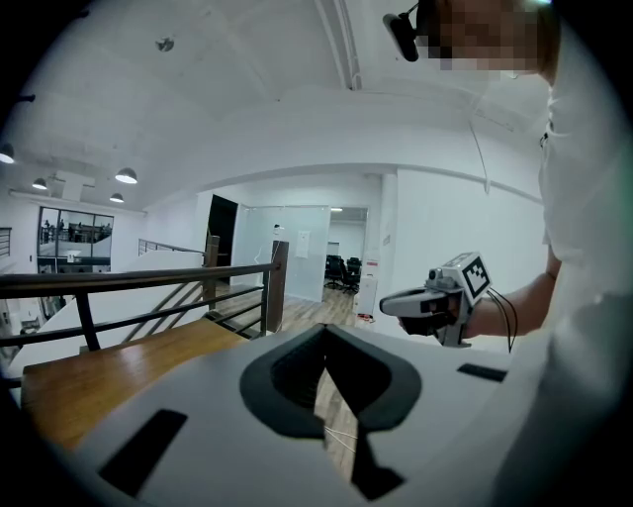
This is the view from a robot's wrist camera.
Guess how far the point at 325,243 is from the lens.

3.6m.

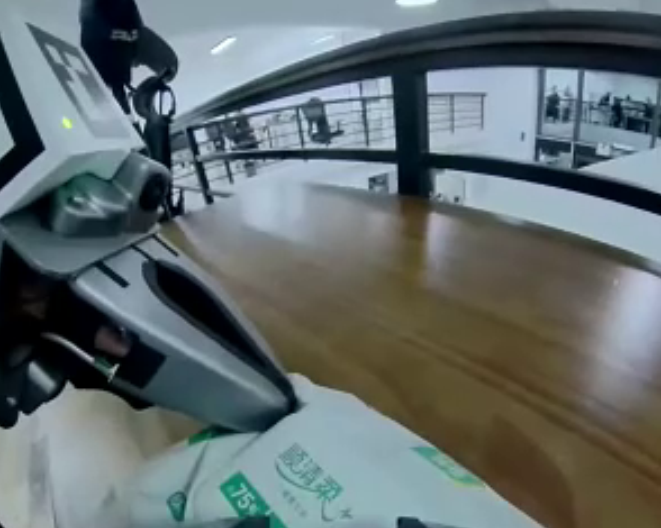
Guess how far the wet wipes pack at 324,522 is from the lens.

0.1m.

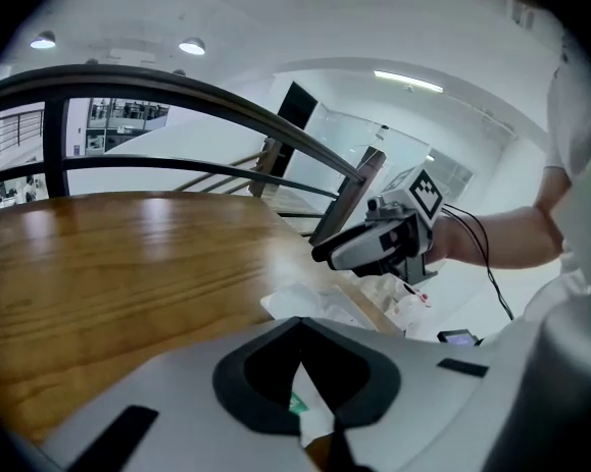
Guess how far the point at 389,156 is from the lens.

2.6m.

